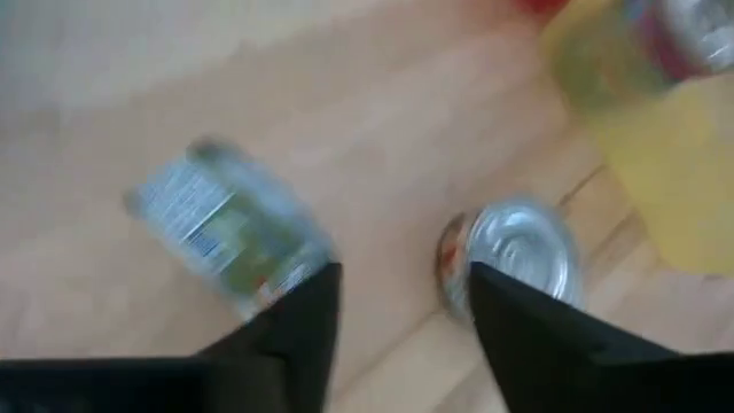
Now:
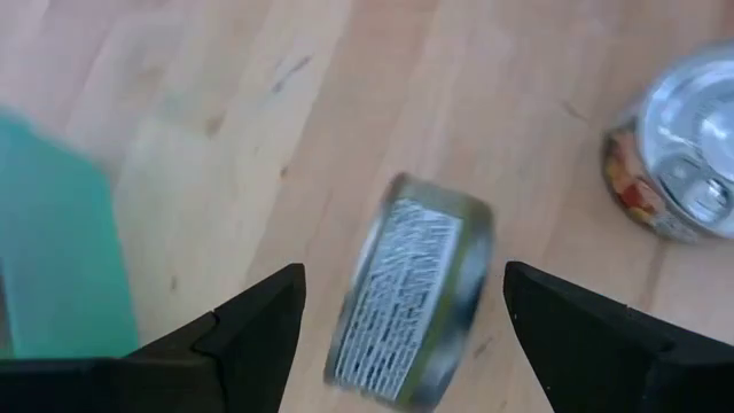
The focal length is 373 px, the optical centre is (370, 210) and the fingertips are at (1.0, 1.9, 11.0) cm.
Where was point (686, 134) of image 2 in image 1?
[492, 247]
